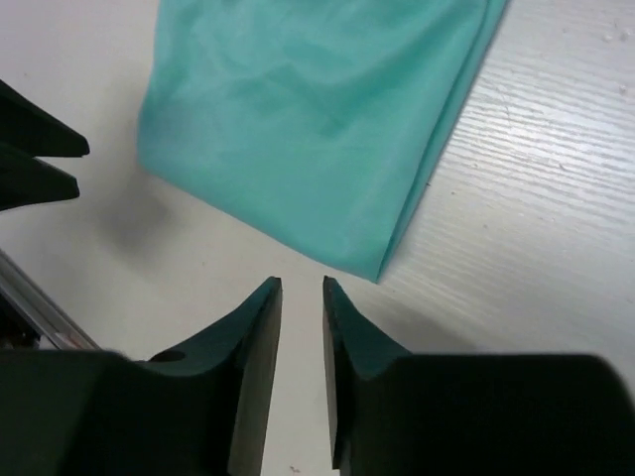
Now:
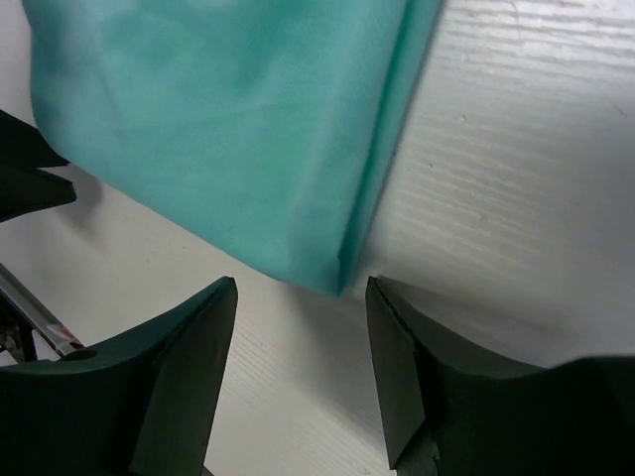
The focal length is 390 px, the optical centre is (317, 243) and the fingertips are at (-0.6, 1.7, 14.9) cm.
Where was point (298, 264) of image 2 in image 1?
[354, 251]
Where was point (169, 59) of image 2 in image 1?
[275, 110]
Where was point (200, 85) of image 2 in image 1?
[296, 129]
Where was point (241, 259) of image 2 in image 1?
[304, 252]
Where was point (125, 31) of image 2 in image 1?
[246, 89]
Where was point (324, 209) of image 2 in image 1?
[382, 210]
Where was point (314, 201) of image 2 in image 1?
[375, 205]
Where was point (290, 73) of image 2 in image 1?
[365, 129]
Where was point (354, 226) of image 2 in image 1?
[399, 225]
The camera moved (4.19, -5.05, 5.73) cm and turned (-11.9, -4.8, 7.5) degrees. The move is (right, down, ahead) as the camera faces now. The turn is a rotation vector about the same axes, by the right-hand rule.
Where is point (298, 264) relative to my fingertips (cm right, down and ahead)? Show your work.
In image 1: (354, 251)
Lens distortion: small
Corrected for the turn = (354, 251) rotated by (11.9, 4.8, -7.5) degrees = (384, 162)
Shift in y = 162 − 264 = -102 px
Pixels from centre = 162 − 243 = -81 px
Depth = (focal length × move down − pixels from centre × move ahead) / shift = (390 × (-5.05) − (-81) × 5.73) / (-102) = (-1969.5 − (-464.13)) / (-102) = -1505.37 / (-102) = 14.8 cm
Right of the camera = (x − centre x) × depth / focal length = (298 − 317) × 14.8 / 390 = -0.7 cm
Down from the camera = (y − centre y) × depth / focal length = (264 − 243) × 14.8 / 390 = 0.8 cm
From the fingertips = (right, down, depth) − fingertips = (-0.7, 0.8, 14.8) − (-0.6, 1.7, 14.9) = (-0.1, -0.9, -0.1) cm
If I closed now, would that point be between the fingertips? maybe
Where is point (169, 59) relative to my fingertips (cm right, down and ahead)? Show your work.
In image 1: (275, 110)
Lens distortion: small
Corrected for the turn = (275, 110) rotated by (11.9, 4.8, -7.5) degrees = (281, 18)
Shift in x = 281 − 169 = 112 px
Pixels from centre = 281 − 317 = -36 px
Depth = (focal length × move right − pixels from centre × move ahead) / shift = (390 × 4.19 − (-36) × 5.73) / 112 = (1634.1 − (-206.28)) / 112 = 1840.38 / 112 = 16.4 cm
Right of the camera = (x − centre x) × depth / focal length = (169 − 317) × 16.4 / 390 = -6.2 cm
Down from the camera = (y − centre y) × depth / focal length = (59 − 243) × 16.4 / 390 = -7.7 cm
From the fingertips = (right, down, depth) − fingertips = (-6.2, -7.7, 16.4) − (-0.6, 1.7, 14.9) = (-5.6, -9.4, 1.5) cm
If I closed now, would that point be between the fingertips? no
